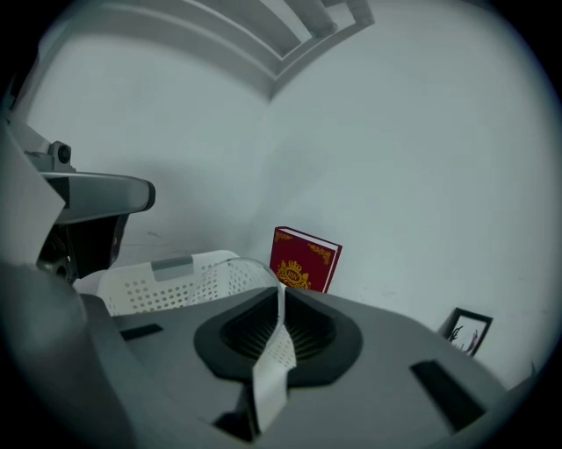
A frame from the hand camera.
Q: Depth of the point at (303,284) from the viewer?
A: Approximately 29.5 cm.
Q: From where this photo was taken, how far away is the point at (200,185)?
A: Somewhere near 39.9 cm.
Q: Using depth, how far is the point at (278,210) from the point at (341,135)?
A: That's roughly 31.0 cm.
